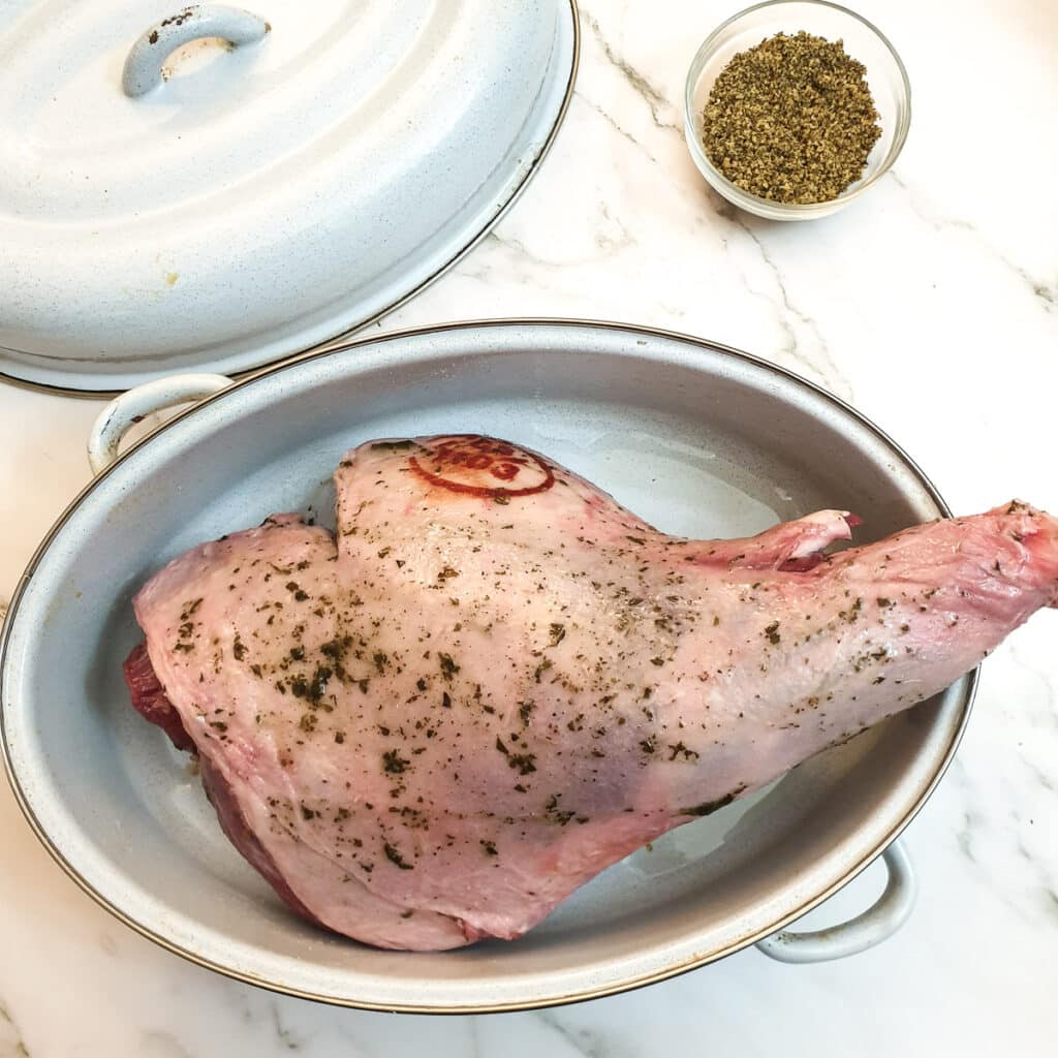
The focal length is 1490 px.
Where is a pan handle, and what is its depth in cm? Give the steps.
Location: (853, 928)
Edges: (782, 962), (915, 883)
Size in the image = √((915 − 782)² + (962 − 883)²) = 155 px
Actual size ≈ 6.2 cm
Depth = focal length × actual size ÷ size in the image = 1490 × 6.2 ÷ 155 = 59.6 cm
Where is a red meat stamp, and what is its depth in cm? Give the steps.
Location: (481, 467)
Edges: (410, 456), (554, 477)
Size in the image = √((554 − 410)² + (477 − 456)²) = 146 px
Actual size ≈ 5.9 cm
Depth = focal length × actual size ÷ size in the image = 1490 × 5.9 ÷ 146 = 60.2 cm
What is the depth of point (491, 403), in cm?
65.7
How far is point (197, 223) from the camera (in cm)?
62.0
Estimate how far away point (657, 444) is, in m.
0.666
